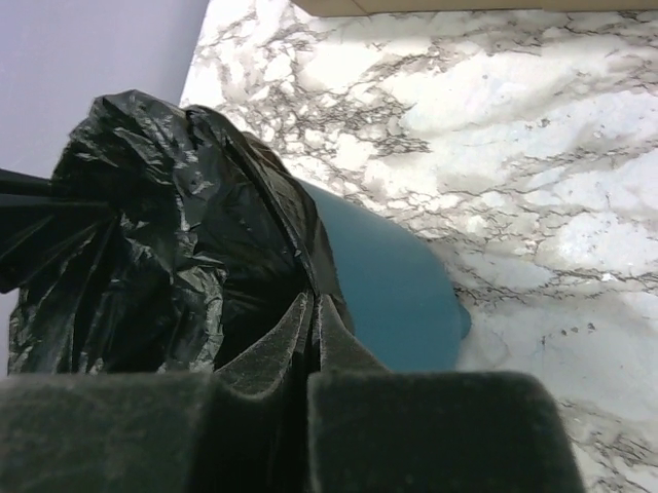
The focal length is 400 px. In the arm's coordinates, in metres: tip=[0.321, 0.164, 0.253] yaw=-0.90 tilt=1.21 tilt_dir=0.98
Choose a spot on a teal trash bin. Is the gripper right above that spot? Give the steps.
Teal trash bin: pixel (407, 292)
Where the gripper would land: (512, 321)
Offset right in the picture ≈ -0.027 m
Offset up in the picture ≈ 0.016 m
Picture right, in the arm's axes = (cos(yaw), sin(yaw)) = (cos(-0.90), sin(-0.90)) = (0.622, -0.783)
Picture up, in the arm's axes = (-sin(yaw), cos(yaw)) = (0.783, 0.622)
Move = offset right × picture right + offset up × picture up = -0.027 × (0.622, -0.783) + 0.016 × (0.783, 0.622) = (-0.004, 0.031) m
New position = tip + move = (0.321, 0.164) + (-0.004, 0.031) = (0.317, 0.195) m
Distance to move = √((-0.004)² + 0.031²) = 0.031 m
Lined up (within 0.02 m)? 0.031 ≥ 0.02, so no
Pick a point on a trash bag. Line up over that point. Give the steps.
Trash bag: pixel (170, 240)
Where the gripper would land: (512, 321)
Offset right in the picture ≈ -0.154 m
Offset up in the picture ≈ 0.055 m
Picture right, in the arm's axes = (cos(yaw), sin(yaw)) = (cos(-0.90), sin(-0.90)) = (0.622, -0.783)
Picture up, in the arm's axes = (-sin(yaw), cos(yaw)) = (0.783, 0.622)
Move = offset right × picture right + offset up × picture up = -0.154 × (0.622, -0.783) + 0.055 × (0.783, 0.622) = (-0.053, 0.155) m
New position = tip + move = (0.321, 0.164) + (-0.053, 0.155) = (0.268, 0.319) m
Distance to move = √((-0.053)² + 0.155²) = 0.164 m
Lined up before the move (within 0.02 m)? 0.164 ≥ 0.02, so no
